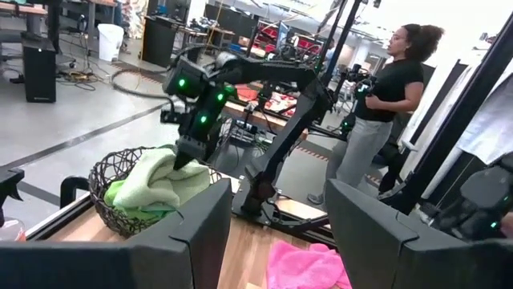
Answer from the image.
The cloth located at (x=157, y=185) is approximately 0.188m in width.
The camera sees the pink microfiber towel located at (x=301, y=269) at a depth of 0.637m.
